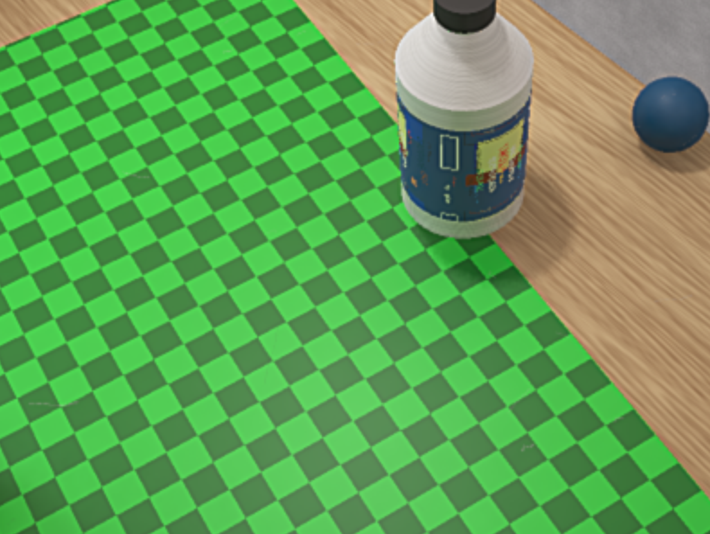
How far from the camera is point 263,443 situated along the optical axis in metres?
0.617

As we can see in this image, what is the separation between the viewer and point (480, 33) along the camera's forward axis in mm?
586

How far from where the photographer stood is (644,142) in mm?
698

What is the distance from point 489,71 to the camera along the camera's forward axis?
0.592 metres

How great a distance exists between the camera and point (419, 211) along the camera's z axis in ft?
2.226

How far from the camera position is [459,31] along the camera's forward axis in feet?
1.905

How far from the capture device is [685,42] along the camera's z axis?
1.003m

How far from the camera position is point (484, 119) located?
0.603 metres
